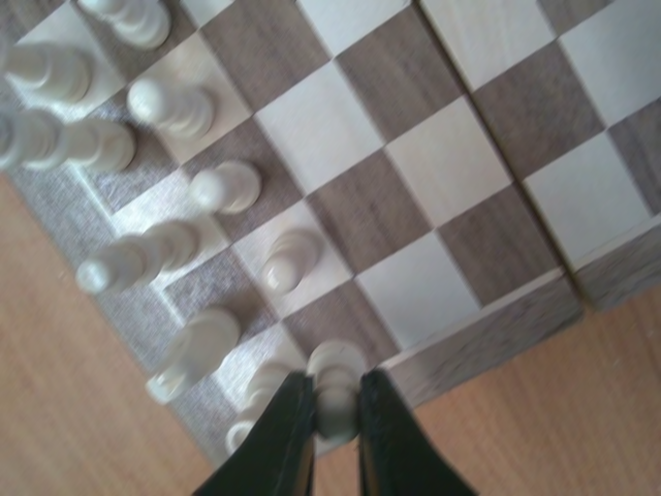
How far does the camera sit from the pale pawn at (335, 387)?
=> The pale pawn at (335, 387) appears at a camera distance of 0.088 metres.
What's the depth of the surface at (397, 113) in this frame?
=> The camera sees the surface at (397, 113) at a depth of 0.123 metres.
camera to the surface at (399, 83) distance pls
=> The camera's distance to the surface at (399, 83) comes out to 0.122 metres.
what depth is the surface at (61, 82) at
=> In camera coordinates, the surface at (61, 82) has a depth of 0.120 metres.
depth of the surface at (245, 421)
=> The surface at (245, 421) lies at roughly 0.115 metres from the camera.
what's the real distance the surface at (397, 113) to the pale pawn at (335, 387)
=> In the real scene, the surface at (397, 113) and the pale pawn at (335, 387) are separated by 0.082 metres, point to point.
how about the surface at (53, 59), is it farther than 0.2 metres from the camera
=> no
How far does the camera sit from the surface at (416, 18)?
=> The z-distance from the camera to the surface at (416, 18) is 0.118 metres.
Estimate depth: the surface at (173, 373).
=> Measured from the camera, the surface at (173, 373) is 0.104 metres away.
